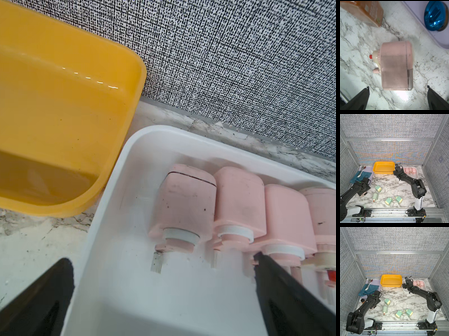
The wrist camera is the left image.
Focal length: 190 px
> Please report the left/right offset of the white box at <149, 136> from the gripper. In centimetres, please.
Left 1.9 cm
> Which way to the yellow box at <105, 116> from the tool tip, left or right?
Left
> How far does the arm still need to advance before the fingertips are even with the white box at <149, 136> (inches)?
Around 6.0 in
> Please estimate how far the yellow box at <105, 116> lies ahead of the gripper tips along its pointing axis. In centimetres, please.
Around 24.6 cm
